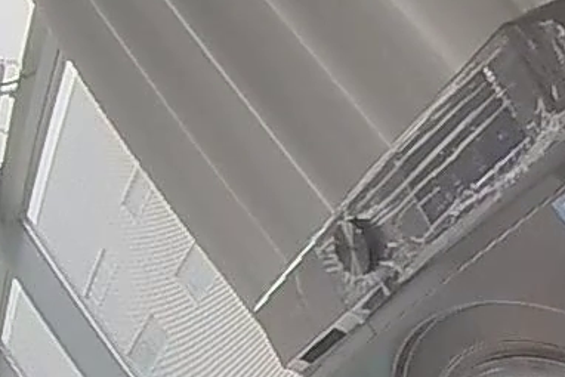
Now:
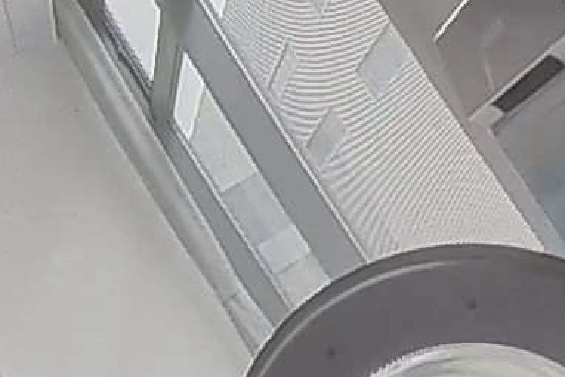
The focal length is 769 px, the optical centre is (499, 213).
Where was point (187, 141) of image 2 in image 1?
[16, 362]
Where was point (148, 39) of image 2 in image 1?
out of view
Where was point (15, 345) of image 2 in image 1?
out of view
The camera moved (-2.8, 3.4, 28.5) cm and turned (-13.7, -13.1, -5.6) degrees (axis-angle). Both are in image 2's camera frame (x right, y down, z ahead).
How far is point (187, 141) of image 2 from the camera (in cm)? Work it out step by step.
Match in image 1: (16, 362)
Lens distortion: too large to triangulate
Estimated depth ≈ 389.3 cm
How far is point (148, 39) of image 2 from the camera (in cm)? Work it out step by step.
Match in image 1: out of view, so can't triangulate
Estimated depth ≈ 352.0 cm
